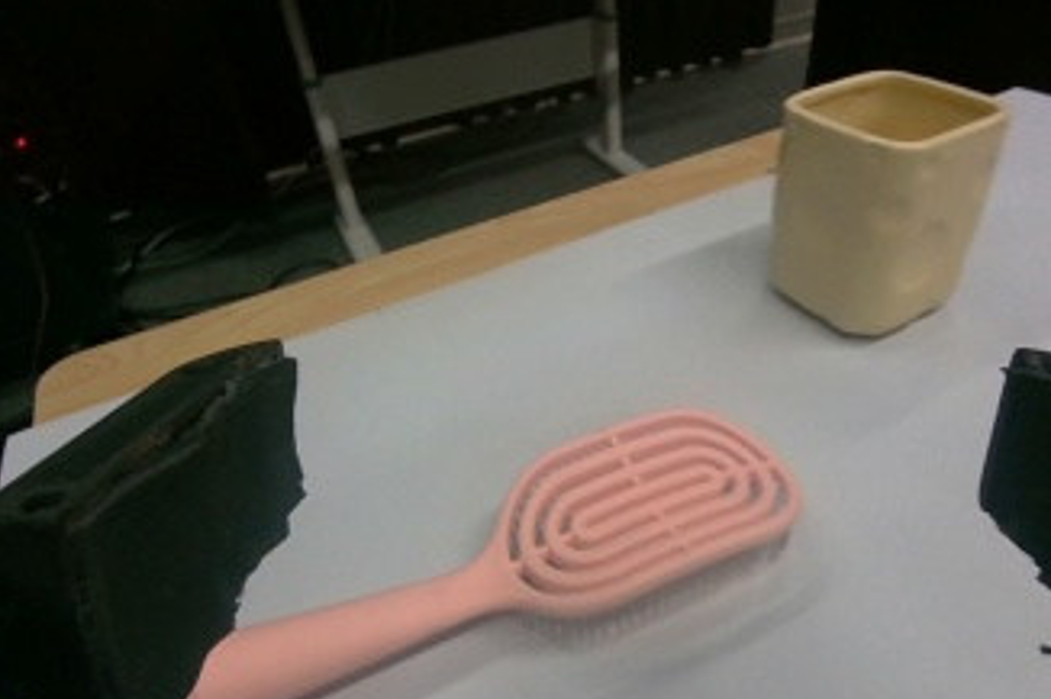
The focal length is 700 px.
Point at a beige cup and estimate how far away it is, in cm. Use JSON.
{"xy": [872, 233], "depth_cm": 32.7}
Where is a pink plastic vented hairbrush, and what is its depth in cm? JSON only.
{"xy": [665, 494], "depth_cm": 26.4}
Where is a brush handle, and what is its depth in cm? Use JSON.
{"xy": [282, 658], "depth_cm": 22.8}
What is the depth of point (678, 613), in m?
0.257
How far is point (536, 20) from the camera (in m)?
1.807
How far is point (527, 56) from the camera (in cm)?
175.2
